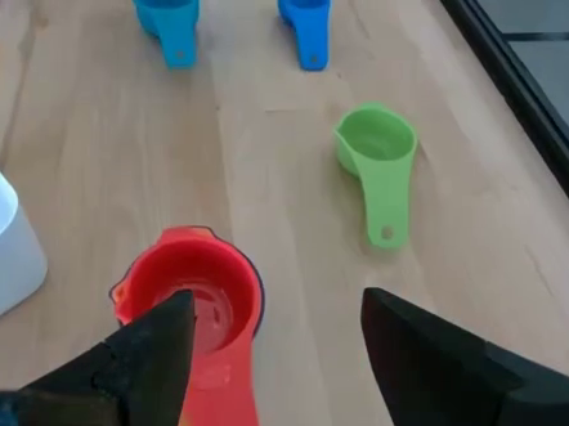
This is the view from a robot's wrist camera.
**You're looking through the wrist camera. How would you move to aim straight at the blue cup seen at 173,32? Tell me briefly.**
73 mm to the left and 98 mm up.

**Along the tool's pointing axis, how far past the tip is the blue cup seen at 173,32? Tell me briefly.**
355 mm forward.

